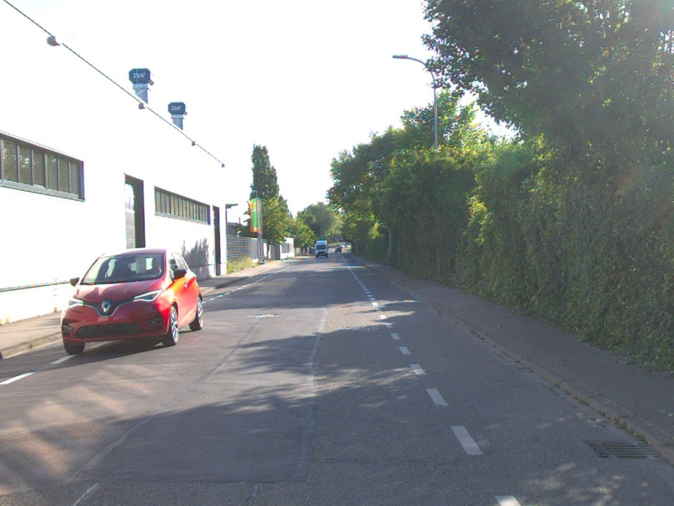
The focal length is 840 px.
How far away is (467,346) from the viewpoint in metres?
13.2

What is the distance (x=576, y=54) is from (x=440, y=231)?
19.9 meters

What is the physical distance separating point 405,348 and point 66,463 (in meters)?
7.44

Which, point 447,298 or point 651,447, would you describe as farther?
point 447,298

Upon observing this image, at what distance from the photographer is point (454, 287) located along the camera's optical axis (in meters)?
27.9

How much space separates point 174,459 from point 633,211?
8.10 meters

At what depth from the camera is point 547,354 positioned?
38.1 ft

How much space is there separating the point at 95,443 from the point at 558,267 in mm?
11017

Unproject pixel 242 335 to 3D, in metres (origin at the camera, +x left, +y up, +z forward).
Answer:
(1.64, -1.38, 14.89)

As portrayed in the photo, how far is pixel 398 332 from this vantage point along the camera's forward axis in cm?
1542

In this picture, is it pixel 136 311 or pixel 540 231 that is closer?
pixel 136 311

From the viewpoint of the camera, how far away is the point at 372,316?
62.5ft

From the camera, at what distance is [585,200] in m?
13.1

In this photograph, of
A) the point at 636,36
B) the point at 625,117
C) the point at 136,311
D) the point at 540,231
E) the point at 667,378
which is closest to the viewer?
the point at 667,378

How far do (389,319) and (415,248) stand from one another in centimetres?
2511

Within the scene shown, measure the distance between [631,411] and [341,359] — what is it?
4872mm

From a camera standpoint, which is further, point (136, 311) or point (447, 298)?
point (447, 298)

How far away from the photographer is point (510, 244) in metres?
19.8

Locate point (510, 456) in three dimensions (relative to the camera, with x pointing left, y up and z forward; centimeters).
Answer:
(-131, -146, 631)

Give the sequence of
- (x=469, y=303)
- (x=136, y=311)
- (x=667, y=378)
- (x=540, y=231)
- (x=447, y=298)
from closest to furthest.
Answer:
(x=667, y=378) → (x=136, y=311) → (x=540, y=231) → (x=469, y=303) → (x=447, y=298)

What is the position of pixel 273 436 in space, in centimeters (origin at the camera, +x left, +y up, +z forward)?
(51, -141, 687)

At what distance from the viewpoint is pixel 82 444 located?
264 inches

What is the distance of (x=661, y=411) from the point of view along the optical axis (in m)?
7.49
